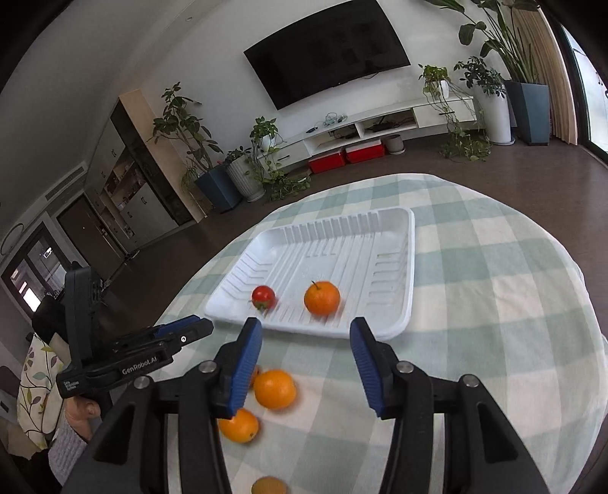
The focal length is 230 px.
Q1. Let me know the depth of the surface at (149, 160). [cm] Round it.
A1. 246 cm

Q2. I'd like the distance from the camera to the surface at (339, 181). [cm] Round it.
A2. 176 cm

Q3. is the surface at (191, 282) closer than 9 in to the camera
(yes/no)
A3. No

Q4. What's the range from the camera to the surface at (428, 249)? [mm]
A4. 246 mm

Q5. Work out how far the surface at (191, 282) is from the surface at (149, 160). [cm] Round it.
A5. 309 cm

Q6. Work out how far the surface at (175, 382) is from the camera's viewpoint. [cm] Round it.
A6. 7 cm

